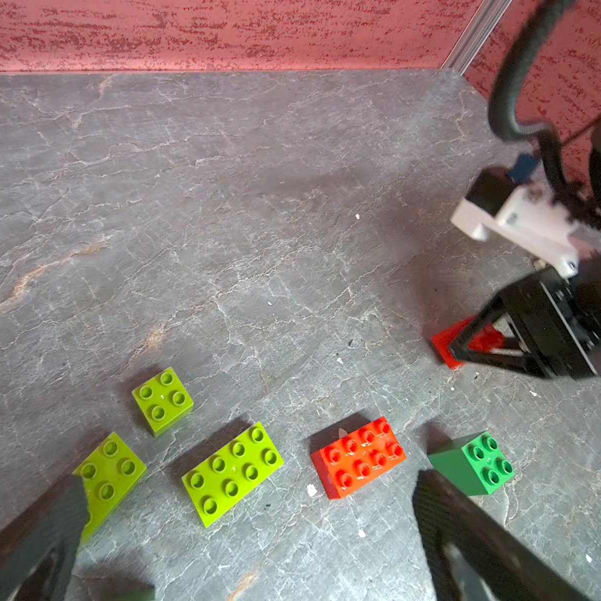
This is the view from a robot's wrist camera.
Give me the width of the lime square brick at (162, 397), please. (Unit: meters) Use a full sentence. Width-wise, the lime square brick at (162, 397) comes in at 0.031 m.
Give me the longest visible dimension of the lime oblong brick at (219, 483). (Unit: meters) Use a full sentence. The longest side of the lime oblong brick at (219, 483) is approximately 0.063 m.
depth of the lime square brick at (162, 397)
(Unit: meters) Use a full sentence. Seen from the camera, the lime square brick at (162, 397) lies at a depth of 0.235 m.
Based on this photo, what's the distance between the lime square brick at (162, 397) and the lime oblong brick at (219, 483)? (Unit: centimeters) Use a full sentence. The lime oblong brick at (219, 483) lies at a distance from the lime square brick at (162, 397) of about 6.5 cm.
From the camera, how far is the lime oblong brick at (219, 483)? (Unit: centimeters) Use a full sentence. Along the camera's viewing axis, the lime oblong brick at (219, 483) is 21.9 cm out.
